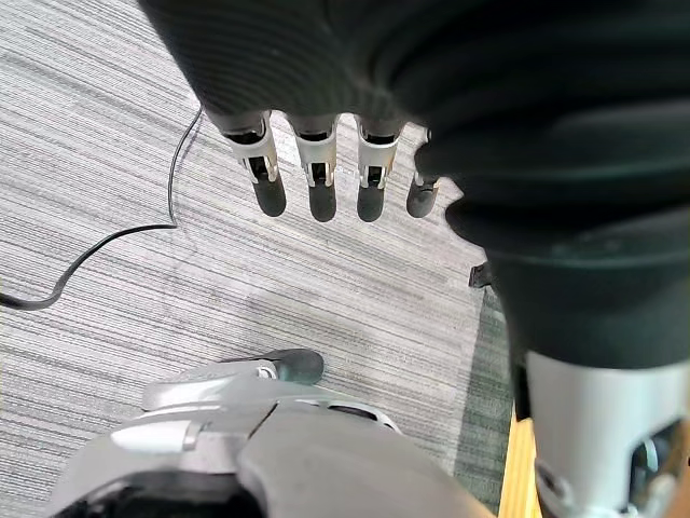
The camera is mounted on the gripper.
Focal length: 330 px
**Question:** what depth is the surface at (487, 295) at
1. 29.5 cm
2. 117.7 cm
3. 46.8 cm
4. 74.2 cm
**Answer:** 4

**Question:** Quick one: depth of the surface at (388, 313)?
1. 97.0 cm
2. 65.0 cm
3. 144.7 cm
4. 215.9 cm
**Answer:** 2

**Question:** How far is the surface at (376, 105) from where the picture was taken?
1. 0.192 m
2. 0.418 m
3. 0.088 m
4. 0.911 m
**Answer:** 3

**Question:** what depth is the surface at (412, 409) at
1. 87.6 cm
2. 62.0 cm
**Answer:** 2

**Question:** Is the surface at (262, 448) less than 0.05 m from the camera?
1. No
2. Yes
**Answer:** 1

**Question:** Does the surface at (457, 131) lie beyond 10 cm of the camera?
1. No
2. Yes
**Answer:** 1

